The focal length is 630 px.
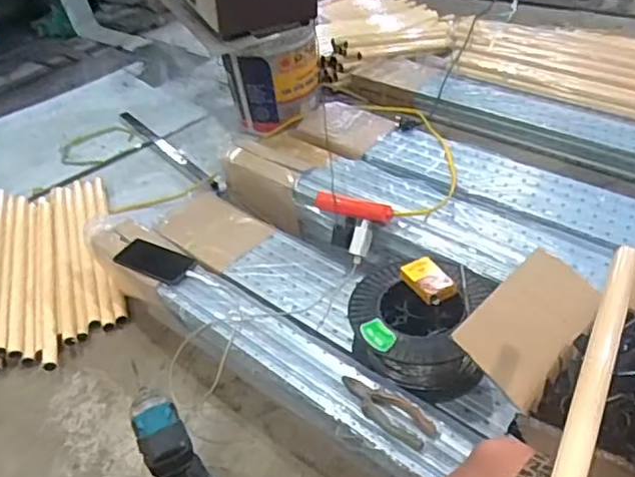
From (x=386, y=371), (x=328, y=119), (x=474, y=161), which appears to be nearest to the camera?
(x=386, y=371)

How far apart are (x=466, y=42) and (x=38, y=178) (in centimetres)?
130.0

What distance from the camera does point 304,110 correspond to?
5.983 ft

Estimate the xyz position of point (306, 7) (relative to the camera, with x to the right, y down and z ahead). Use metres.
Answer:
(-0.026, -0.580, 1.596)

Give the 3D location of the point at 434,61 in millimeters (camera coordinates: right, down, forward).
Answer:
(358, -540, 1921)

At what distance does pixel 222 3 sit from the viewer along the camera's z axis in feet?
4.897

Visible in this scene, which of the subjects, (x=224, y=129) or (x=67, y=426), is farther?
(x=224, y=129)

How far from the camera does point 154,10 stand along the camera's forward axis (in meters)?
2.622

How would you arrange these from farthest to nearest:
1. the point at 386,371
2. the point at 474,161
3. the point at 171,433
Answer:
the point at 474,161
the point at 386,371
the point at 171,433

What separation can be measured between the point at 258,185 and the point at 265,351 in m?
0.516

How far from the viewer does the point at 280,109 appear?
1.797 meters

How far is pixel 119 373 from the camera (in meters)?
1.243

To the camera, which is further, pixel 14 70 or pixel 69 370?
pixel 14 70

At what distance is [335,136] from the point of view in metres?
1.636

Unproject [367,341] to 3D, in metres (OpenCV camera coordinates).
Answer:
(0.079, 0.164, 0.998)

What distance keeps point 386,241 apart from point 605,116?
0.744 metres

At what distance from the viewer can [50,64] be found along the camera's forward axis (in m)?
2.407

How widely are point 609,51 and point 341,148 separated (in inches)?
31.59

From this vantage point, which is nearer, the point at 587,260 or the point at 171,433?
the point at 171,433

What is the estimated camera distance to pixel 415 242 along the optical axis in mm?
1215

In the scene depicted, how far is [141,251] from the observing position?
1251 millimetres

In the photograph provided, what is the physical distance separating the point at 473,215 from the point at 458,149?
0.277 m

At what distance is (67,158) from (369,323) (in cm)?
121.3
